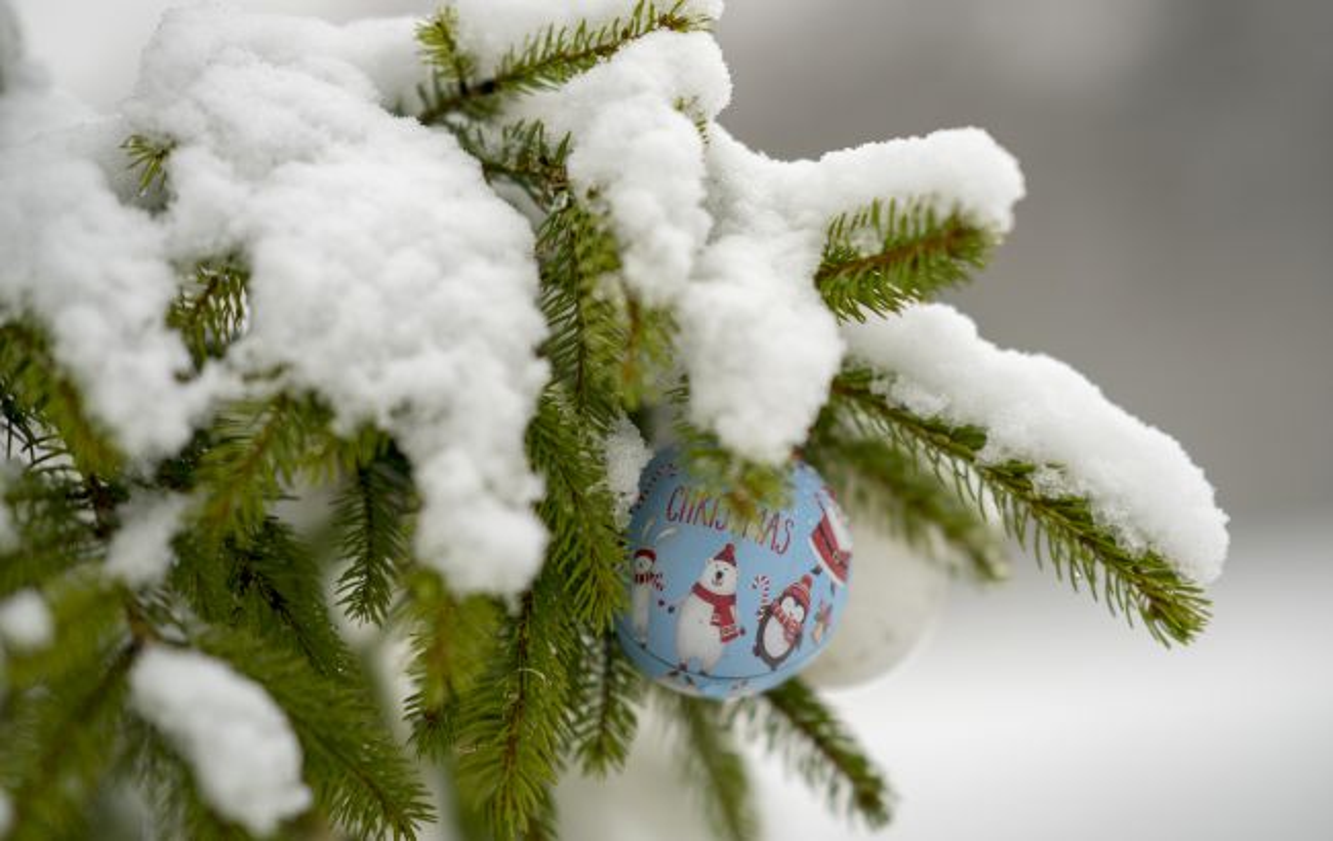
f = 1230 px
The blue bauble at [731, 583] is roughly 8.1 centimetres across.
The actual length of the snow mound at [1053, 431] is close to 13.8 centimetres.
